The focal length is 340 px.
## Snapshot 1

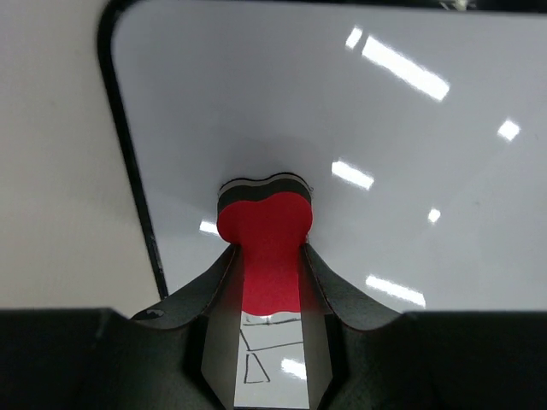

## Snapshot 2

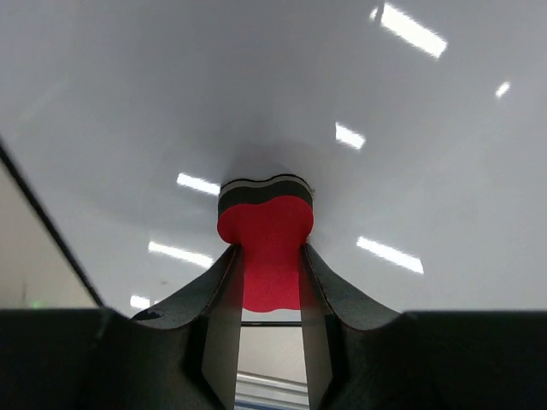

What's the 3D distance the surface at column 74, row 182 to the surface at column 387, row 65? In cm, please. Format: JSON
{"result_cm": 13.5}
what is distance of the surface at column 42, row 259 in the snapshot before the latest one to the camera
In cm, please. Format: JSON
{"result_cm": 18.3}
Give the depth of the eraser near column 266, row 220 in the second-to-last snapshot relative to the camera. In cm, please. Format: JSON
{"result_cm": 13.4}
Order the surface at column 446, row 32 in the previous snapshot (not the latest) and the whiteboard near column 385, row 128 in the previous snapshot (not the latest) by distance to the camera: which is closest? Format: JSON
{"result": "surface at column 446, row 32 in the previous snapshot (not the latest)"}
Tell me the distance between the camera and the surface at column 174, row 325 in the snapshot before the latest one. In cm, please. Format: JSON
{"result_cm": 6.3}
